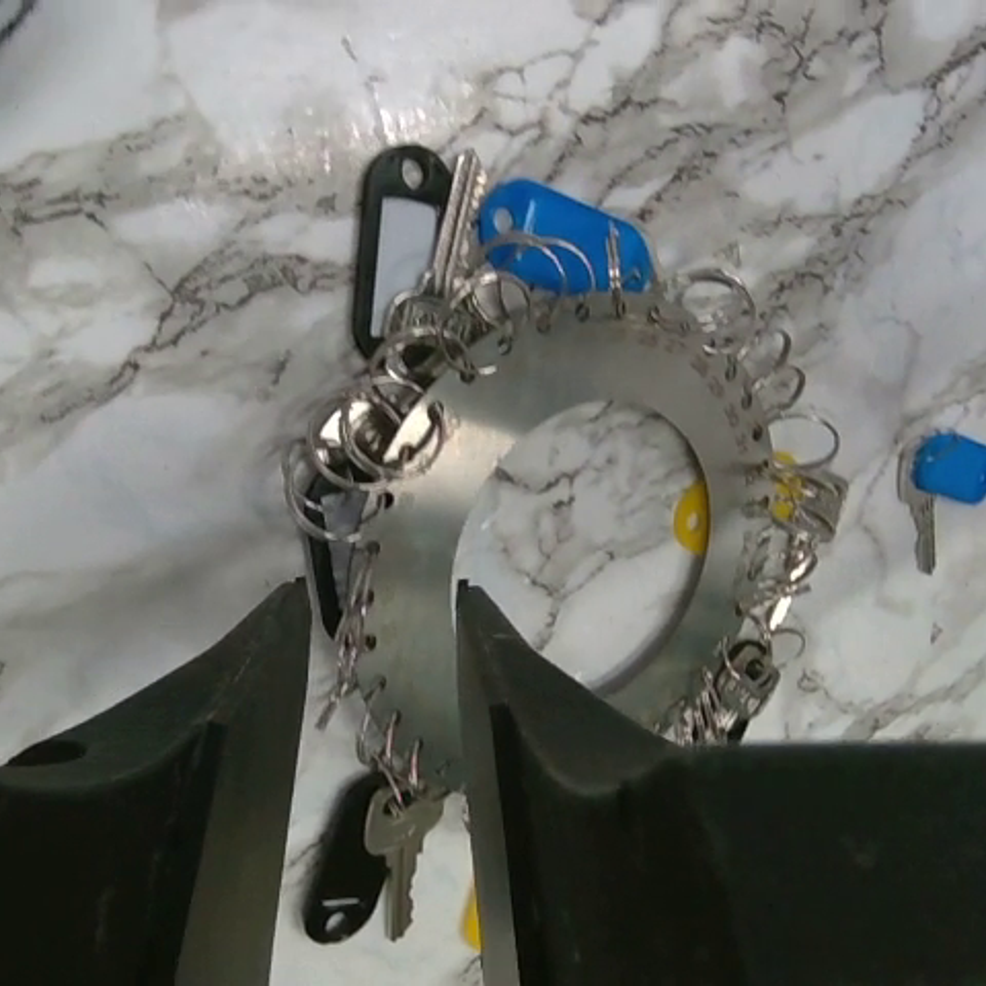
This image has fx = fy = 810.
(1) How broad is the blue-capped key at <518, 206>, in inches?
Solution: 0.9
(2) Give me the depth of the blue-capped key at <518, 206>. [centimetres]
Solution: 18.7
